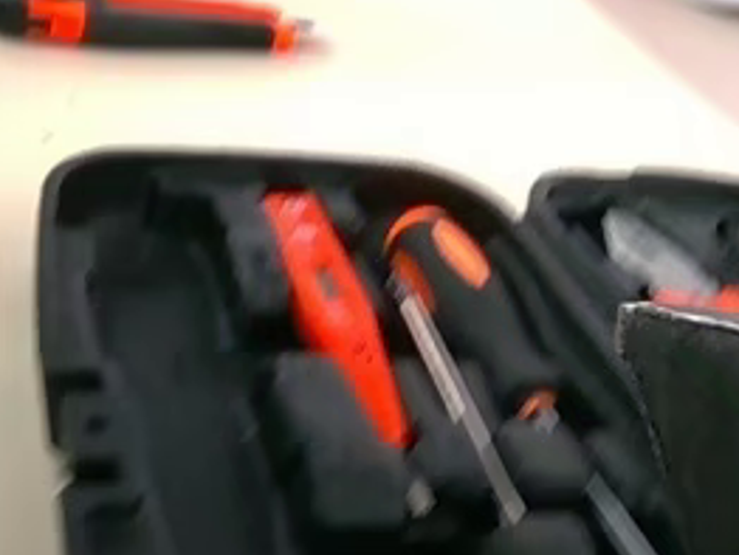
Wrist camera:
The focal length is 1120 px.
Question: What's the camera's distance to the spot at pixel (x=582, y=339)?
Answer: 297 mm.

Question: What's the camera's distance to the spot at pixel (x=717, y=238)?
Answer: 377 mm.

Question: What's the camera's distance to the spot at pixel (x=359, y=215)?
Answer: 333 mm.

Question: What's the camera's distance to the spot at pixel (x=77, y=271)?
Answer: 266 mm.

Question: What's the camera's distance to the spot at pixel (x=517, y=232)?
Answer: 336 mm.

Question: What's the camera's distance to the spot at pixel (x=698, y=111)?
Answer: 545 mm.

